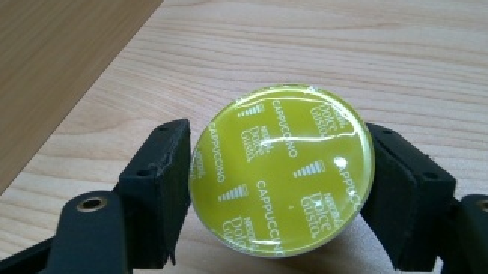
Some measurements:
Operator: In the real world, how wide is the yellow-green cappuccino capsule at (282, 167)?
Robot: It measures about 4.5 centimetres.
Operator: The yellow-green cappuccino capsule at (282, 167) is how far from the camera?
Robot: It's about 7.8 centimetres away.
